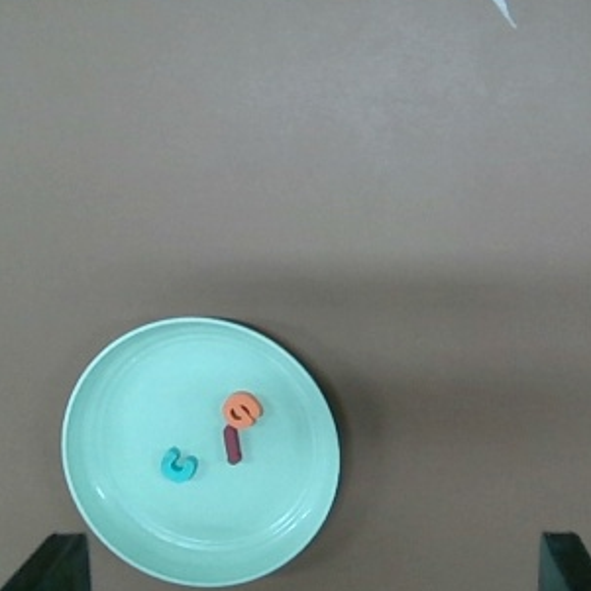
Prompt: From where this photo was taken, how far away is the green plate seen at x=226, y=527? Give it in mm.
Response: ~555 millimetres.

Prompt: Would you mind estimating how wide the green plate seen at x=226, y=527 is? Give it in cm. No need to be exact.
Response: ~20 centimetres.

